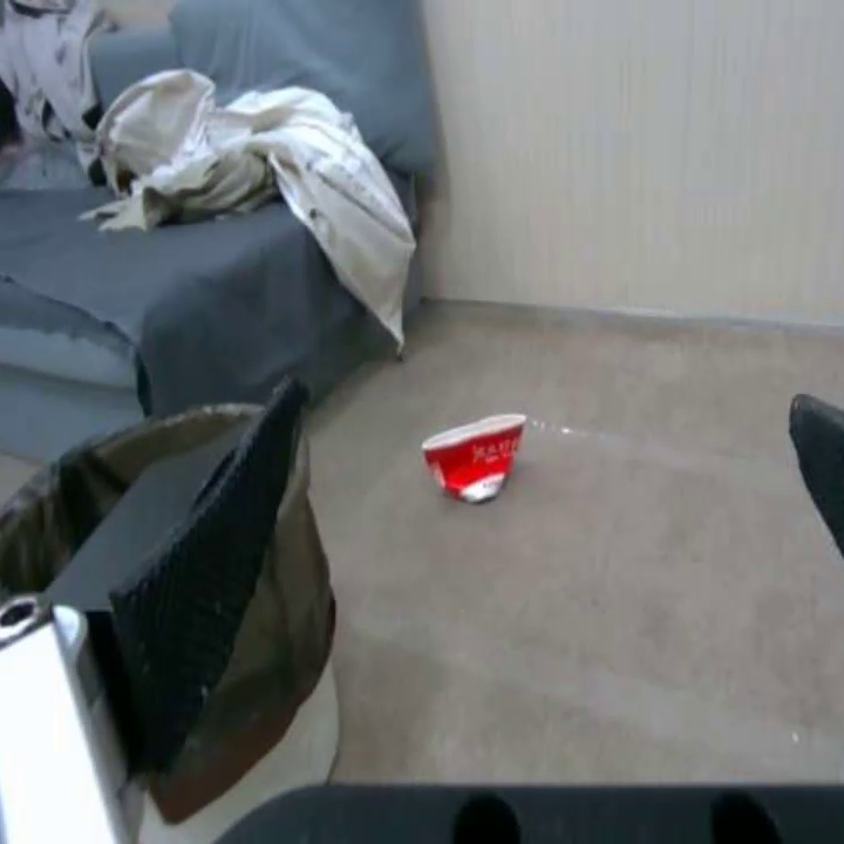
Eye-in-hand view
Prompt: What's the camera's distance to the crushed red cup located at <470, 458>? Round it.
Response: Around 85 cm.

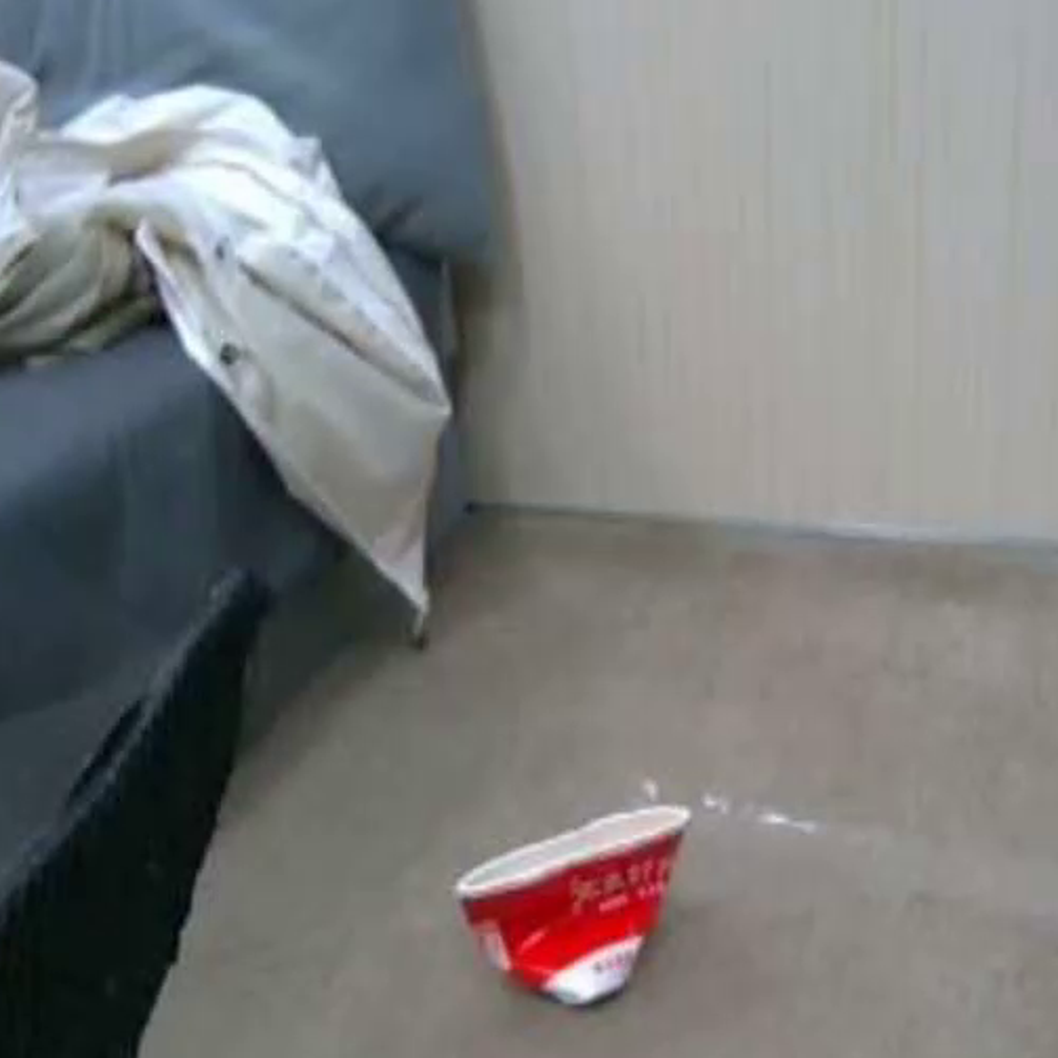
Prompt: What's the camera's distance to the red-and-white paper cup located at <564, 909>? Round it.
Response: Around 69 cm.

